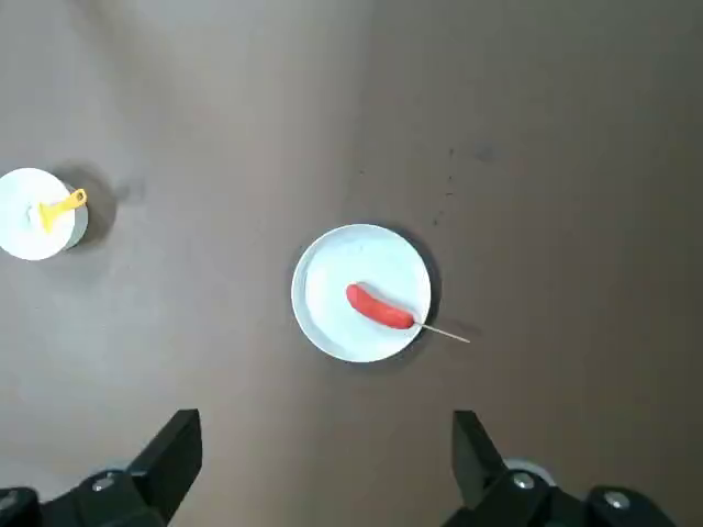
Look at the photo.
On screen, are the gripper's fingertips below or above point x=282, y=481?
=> Above.
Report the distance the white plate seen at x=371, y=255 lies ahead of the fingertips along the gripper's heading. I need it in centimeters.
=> Approx. 42.1 centimeters.
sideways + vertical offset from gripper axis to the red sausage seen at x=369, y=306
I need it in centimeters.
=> 2.9 centimeters to the right, 4.5 centimeters down.
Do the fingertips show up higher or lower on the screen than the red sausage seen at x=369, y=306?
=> Lower.
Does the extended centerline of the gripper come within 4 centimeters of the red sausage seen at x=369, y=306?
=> No.
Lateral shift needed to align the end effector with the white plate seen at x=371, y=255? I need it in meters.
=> 0.032 meters to the right.
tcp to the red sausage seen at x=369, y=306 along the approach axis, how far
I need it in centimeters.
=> Approx. 39.6 centimeters.
